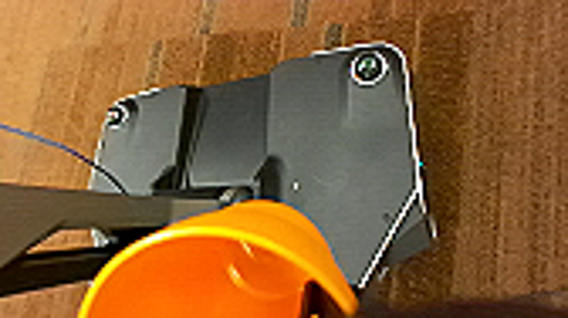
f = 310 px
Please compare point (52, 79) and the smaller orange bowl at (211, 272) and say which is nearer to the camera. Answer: smaller orange bowl at (211, 272)
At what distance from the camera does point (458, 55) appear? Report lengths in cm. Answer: 68.4
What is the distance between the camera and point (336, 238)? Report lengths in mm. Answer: 436
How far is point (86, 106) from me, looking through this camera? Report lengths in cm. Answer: 111.8
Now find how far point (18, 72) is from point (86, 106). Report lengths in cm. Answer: 51.3
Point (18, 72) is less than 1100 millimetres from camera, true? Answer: Nope
